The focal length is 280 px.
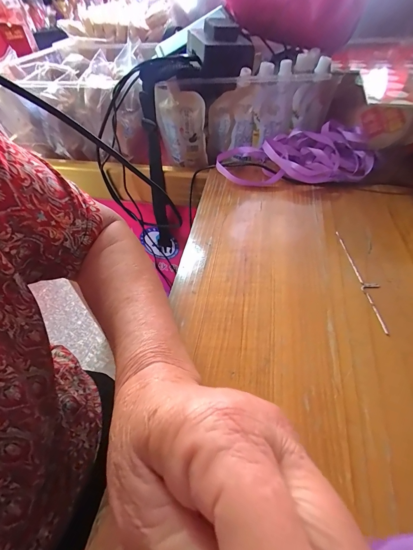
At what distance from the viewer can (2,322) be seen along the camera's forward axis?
22.3 cm

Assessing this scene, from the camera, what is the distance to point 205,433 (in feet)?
0.28

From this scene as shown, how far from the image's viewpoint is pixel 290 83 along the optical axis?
1.294ft

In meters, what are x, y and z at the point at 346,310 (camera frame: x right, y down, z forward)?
(0.118, 0.029, 0.236)

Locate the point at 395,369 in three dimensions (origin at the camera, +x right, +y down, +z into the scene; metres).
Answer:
(0.138, 0.068, 0.205)

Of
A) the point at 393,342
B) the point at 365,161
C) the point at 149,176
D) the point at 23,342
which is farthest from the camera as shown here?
the point at 149,176

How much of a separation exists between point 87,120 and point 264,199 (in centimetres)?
35.7

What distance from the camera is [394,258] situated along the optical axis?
0.27 metres

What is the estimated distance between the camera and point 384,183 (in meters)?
0.36

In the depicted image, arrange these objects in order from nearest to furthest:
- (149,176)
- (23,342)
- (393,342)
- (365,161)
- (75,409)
1. (393,342)
2. (23,342)
3. (75,409)
4. (365,161)
5. (149,176)

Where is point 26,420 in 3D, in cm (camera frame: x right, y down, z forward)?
(-14.5, 11.7, 22.7)

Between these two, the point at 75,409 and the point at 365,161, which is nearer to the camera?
the point at 75,409

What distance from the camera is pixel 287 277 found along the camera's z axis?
265 mm

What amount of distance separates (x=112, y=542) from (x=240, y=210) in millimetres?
313

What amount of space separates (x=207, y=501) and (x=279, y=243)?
25.5cm

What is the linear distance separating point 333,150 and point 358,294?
223mm

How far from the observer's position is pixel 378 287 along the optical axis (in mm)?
250

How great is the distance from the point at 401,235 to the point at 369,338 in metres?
0.14

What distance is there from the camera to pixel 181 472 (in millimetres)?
83

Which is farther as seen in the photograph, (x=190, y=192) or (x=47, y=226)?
(x=190, y=192)

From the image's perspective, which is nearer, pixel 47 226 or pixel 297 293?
pixel 47 226

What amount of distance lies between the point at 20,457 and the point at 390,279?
35.4 cm

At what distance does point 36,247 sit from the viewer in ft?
0.72
